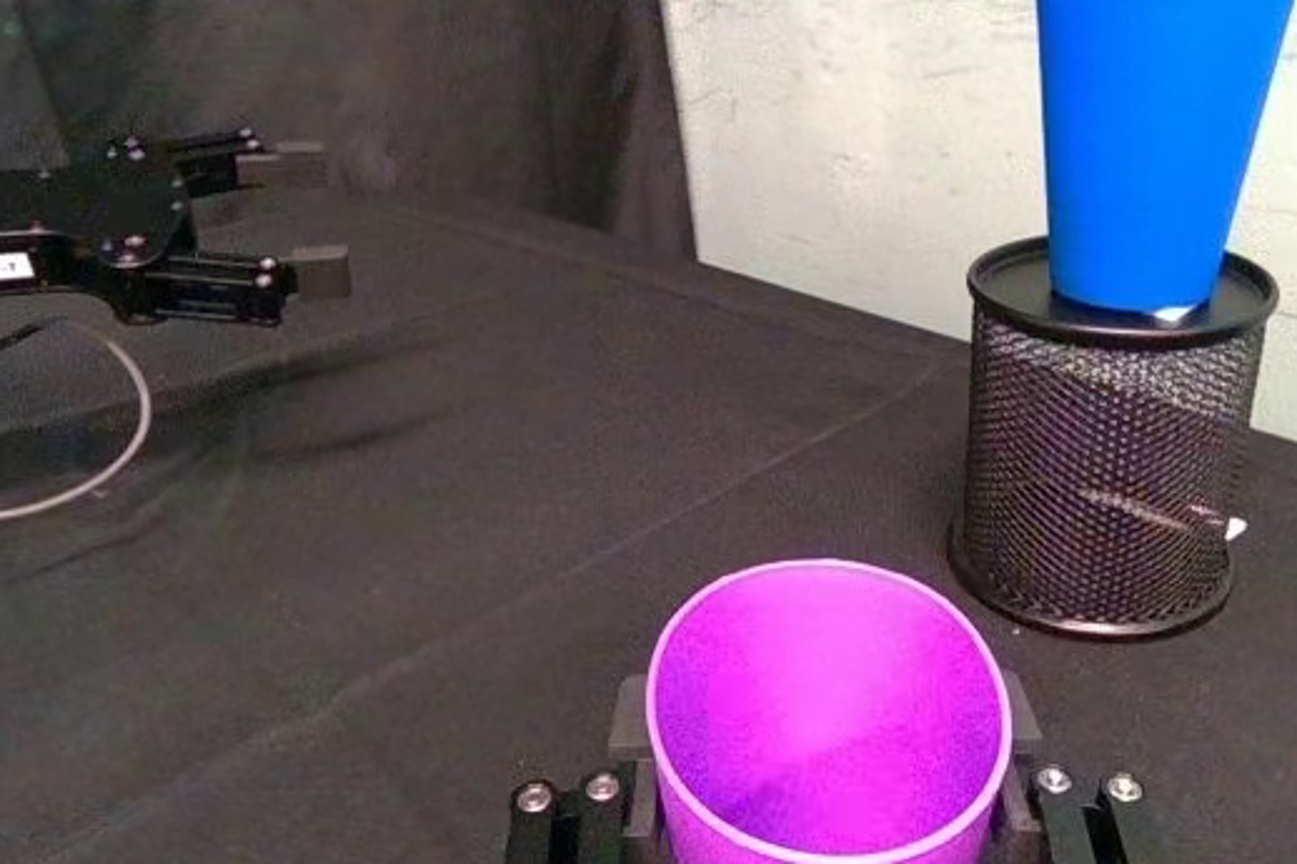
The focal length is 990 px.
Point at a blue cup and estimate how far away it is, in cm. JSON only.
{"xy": [1158, 66], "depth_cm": 23.2}
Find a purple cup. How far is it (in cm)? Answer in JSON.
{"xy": [830, 707], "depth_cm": 16.6}
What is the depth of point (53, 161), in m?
0.726
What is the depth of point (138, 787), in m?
0.256
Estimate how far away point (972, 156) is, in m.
0.797
